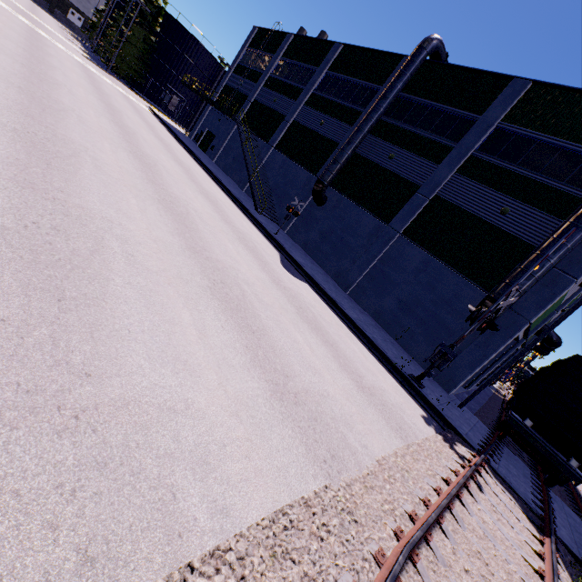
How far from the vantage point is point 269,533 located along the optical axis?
320 centimetres

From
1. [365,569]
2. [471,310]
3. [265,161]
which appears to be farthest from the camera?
[265,161]

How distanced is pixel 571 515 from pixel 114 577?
54.1 feet

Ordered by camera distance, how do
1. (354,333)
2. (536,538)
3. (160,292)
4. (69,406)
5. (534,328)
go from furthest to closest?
(534,328) → (354,333) → (536,538) → (160,292) → (69,406)

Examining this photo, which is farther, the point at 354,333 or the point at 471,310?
the point at 354,333

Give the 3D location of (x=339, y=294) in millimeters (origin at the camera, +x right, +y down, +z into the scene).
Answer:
(2871, 188, 17172)

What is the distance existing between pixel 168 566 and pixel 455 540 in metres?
5.26

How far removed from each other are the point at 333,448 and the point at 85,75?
1296 inches

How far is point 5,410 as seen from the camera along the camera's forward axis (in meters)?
2.57

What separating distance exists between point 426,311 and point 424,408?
6.69 metres

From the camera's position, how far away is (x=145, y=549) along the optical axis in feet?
7.99

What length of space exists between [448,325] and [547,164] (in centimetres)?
920

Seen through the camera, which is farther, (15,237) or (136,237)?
(136,237)

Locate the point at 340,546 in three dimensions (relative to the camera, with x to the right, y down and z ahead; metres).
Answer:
(0.61, 3.13, 3.56)

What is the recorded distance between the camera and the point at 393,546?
13.4 feet

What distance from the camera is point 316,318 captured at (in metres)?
11.1

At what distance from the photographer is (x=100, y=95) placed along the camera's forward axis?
20.1 meters

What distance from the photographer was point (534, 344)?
1240 centimetres

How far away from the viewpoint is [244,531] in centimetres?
306

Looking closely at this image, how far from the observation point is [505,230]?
48.2 feet

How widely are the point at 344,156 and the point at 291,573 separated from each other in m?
21.6

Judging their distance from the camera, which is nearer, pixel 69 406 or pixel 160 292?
pixel 69 406

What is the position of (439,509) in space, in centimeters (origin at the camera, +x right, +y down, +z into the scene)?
(265, 390, 519)
